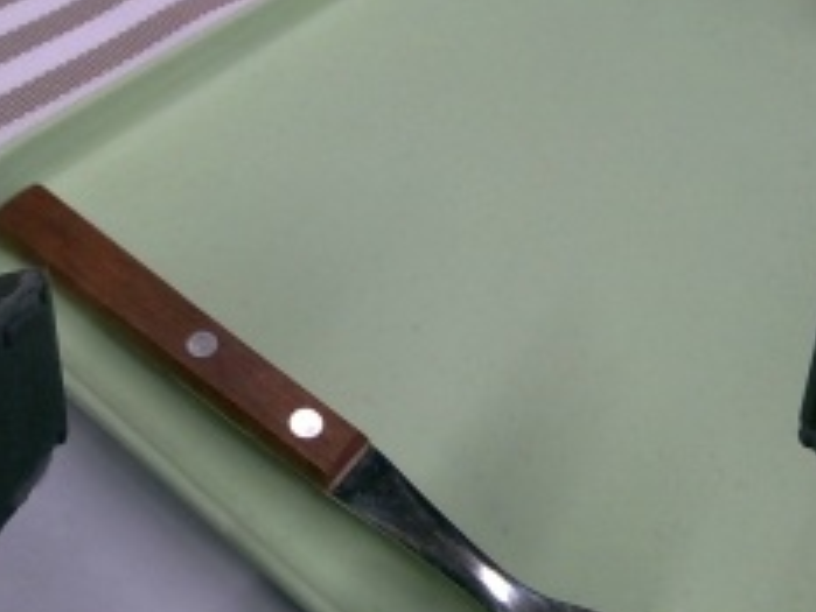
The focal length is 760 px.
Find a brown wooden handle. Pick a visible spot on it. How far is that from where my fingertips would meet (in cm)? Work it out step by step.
Where the fingertips would meet: at (429, 295), depth ≈ 11.4 cm
Brown wooden handle: at (222, 368), depth ≈ 15.6 cm
Ahead = object depth - fingertip depth = 15.6 - 11.4 = 4.2 cm
Right of the fingertips ≈ -3.9 cm
Down from the fingertips ≈ 1.8 cm
Distance = √(ahead² + right² + down²) = √(4.2² + (-3.9)² + 1.8²) = 6.0 cm
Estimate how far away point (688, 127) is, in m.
0.237
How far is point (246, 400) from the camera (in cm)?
15.2
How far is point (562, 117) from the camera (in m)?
0.233
